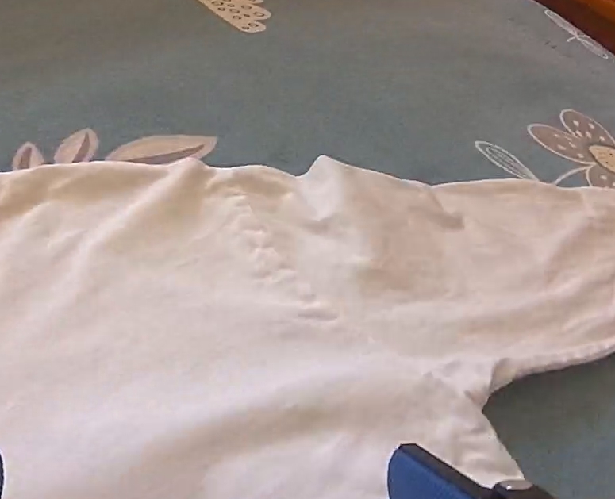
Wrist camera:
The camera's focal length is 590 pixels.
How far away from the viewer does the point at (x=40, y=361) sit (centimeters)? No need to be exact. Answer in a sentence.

The distance from the camera to the point at (x=40, y=361) is 21cm.

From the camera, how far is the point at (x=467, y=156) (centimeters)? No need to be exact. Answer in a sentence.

Seen from the camera, the point at (x=467, y=156) lies at a depth of 39cm.

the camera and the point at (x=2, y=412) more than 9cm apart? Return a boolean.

true

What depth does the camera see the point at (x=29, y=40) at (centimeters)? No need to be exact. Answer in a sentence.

Measured from the camera, the point at (x=29, y=40) is 41cm away.

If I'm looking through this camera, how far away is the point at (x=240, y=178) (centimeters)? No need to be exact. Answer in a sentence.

The depth of the point at (x=240, y=178) is 30cm.

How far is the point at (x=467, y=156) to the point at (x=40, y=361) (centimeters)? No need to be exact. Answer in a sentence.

Going straight from the point at (x=467, y=156) to the point at (x=40, y=361) covers 30cm.

